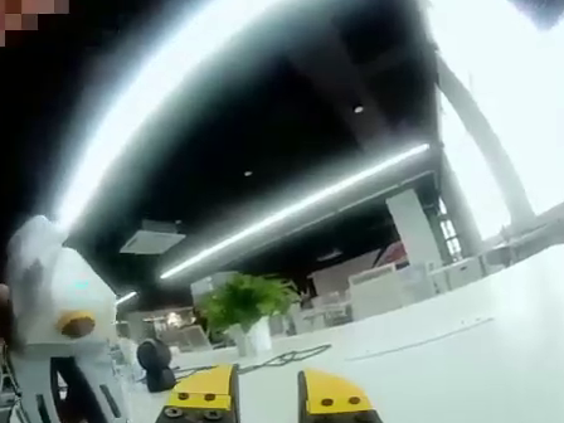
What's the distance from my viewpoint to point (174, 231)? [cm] That's 374.3 centimeters.
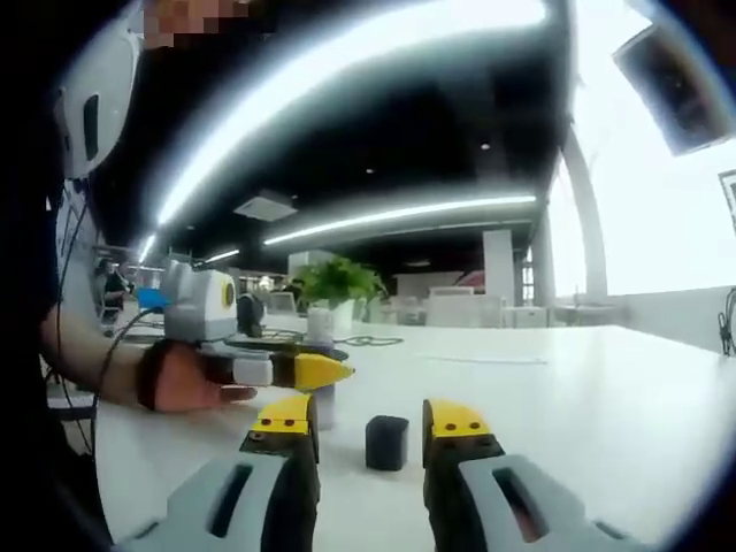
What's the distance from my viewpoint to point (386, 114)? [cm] That's 200.2 centimeters.
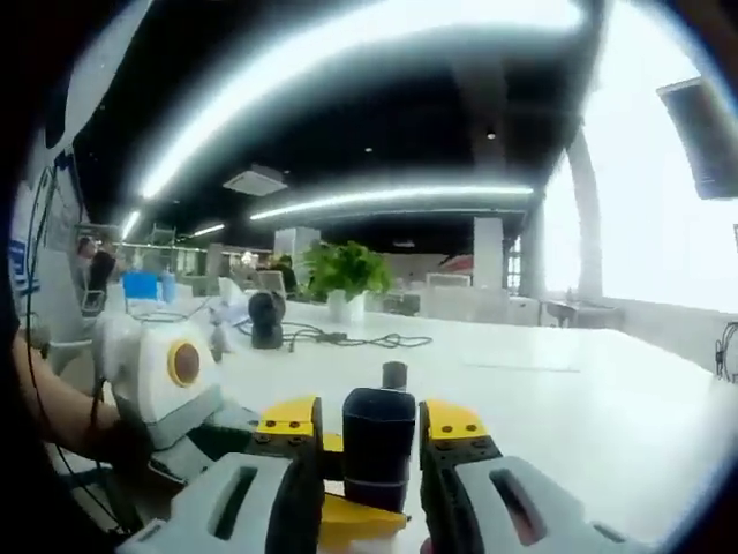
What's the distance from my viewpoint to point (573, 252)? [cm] That's 224.0 centimeters.
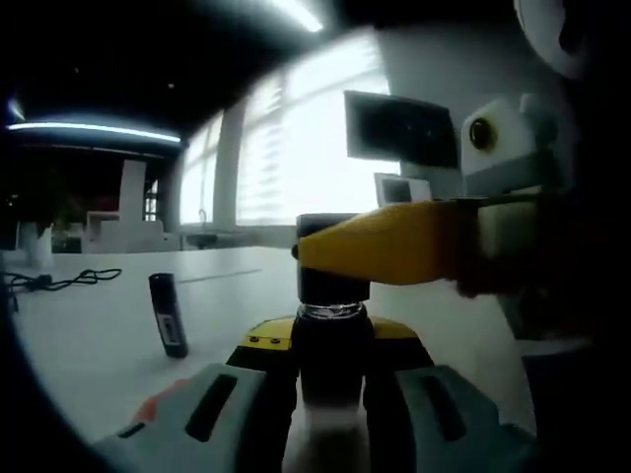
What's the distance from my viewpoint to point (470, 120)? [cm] That's 11.3 centimeters.
